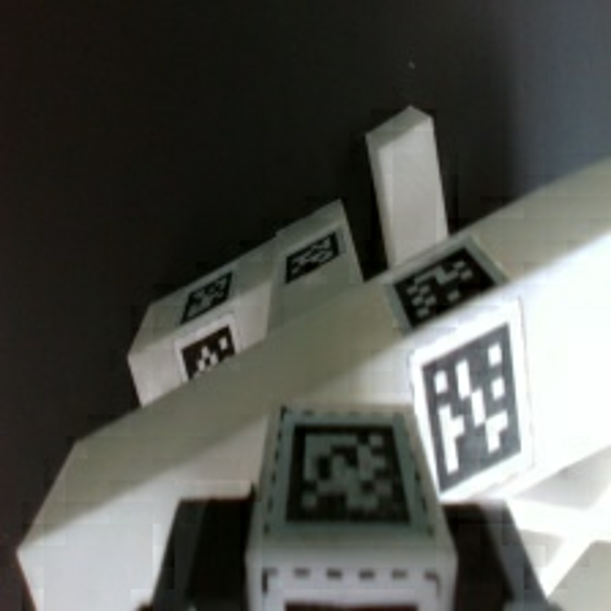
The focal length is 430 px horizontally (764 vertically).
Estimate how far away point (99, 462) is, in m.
0.12
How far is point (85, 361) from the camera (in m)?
0.20
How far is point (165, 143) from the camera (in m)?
0.18
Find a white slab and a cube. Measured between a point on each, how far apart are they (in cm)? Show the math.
White slab: pixel (405, 159), depth ≈ 15.9 cm
Cube: pixel (317, 260), depth ≈ 15.6 cm
Difference in the image plane ≈ 3.9 cm
Depth difference = 15.9 - 15.6 = 0.3 cm
Total distance = √(difference in the image plane² + depth difference²) = √(3.9² + 0.3²) = 3.9 cm
